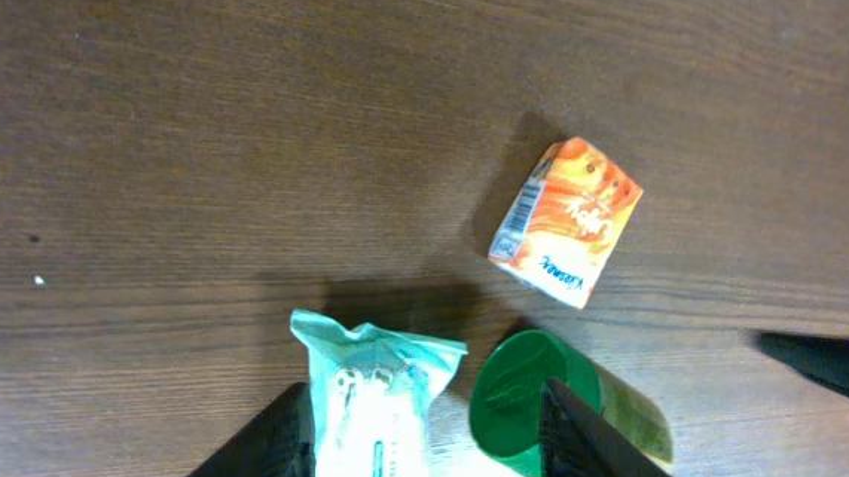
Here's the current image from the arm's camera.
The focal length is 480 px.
I'm curious, is the packet located at (x=574, y=201) wider than 4 centimeters? Reply YES or NO.
YES
To get to the green lid located at (x=533, y=357), what vertical direction in the photo does the packet located at (x=574, y=201) need to move in?
down
Say right or left: which way should the packet located at (x=574, y=201) move to be centred horizontally in this photo?
left
